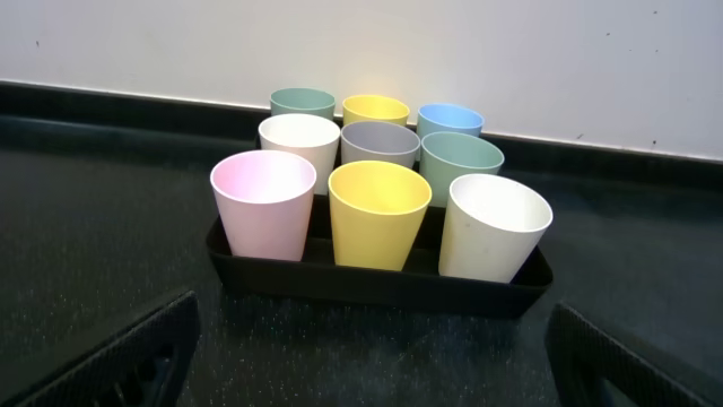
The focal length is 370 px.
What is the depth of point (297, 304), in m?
0.28
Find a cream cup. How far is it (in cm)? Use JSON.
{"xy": [493, 226], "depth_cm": 24.0}
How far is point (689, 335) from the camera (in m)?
0.29
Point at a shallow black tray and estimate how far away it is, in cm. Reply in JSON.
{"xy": [339, 283], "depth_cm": 26.9}
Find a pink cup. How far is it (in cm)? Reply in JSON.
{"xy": [263, 204], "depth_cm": 23.8}
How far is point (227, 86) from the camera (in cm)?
46.6
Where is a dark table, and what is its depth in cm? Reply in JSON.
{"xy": [102, 226], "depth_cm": 33.2}
